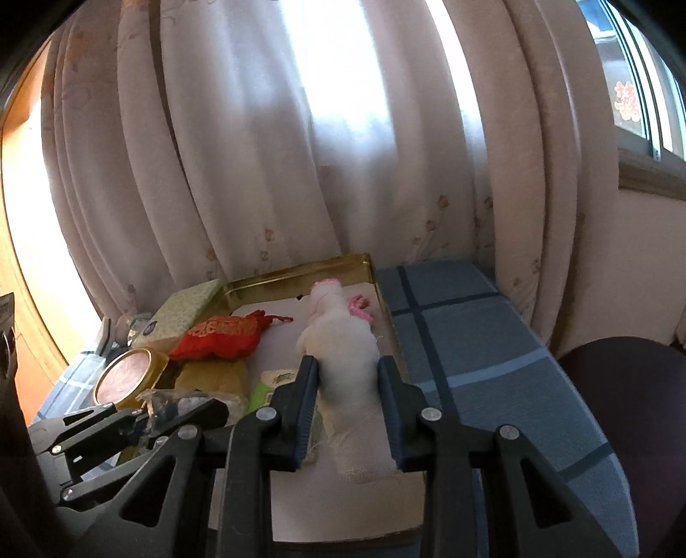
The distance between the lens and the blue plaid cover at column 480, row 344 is 0.212 metres.
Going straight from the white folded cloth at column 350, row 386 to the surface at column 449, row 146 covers 0.300 metres.
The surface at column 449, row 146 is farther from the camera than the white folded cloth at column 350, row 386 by 0.158 metres.
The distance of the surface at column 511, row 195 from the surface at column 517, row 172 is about 0.026 metres.
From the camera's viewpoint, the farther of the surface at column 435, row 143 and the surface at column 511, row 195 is the surface at column 435, row 143.
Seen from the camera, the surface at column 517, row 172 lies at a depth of 0.192 metres.
